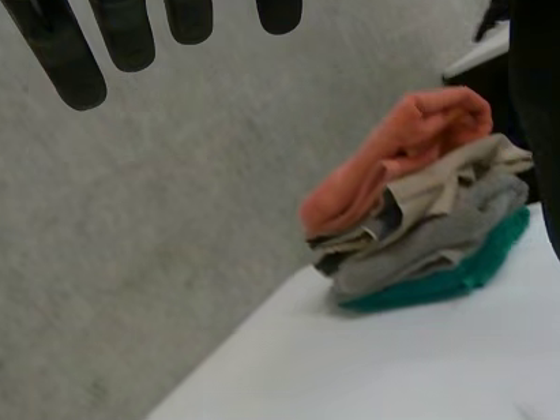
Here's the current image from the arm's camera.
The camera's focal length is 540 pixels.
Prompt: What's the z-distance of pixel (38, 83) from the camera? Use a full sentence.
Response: The camera sees pixel (38, 83) at a depth of 0.714 metres.

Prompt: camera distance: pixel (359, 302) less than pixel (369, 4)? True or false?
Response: True

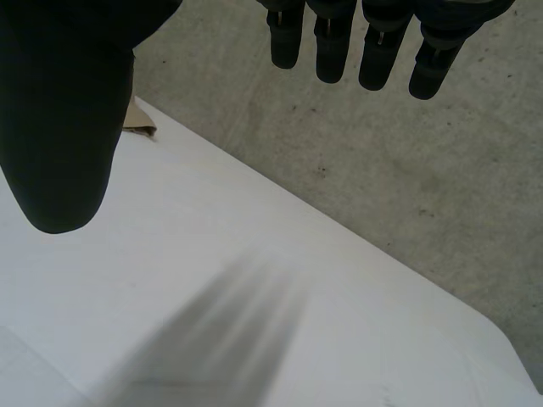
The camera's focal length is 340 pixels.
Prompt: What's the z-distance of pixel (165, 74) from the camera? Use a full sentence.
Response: The camera sees pixel (165, 74) at a depth of 0.737 metres.

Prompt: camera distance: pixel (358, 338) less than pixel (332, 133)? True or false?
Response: True

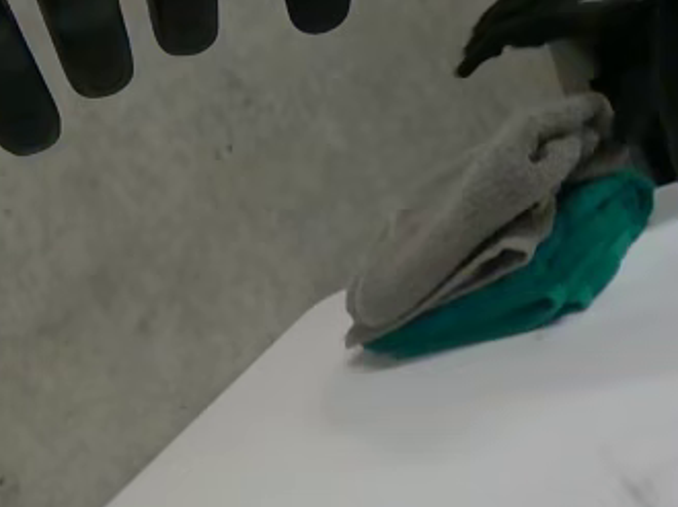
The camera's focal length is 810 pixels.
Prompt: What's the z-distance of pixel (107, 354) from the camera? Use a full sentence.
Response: The camera sees pixel (107, 354) at a depth of 0.752 metres.

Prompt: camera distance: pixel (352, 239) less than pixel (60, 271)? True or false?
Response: False

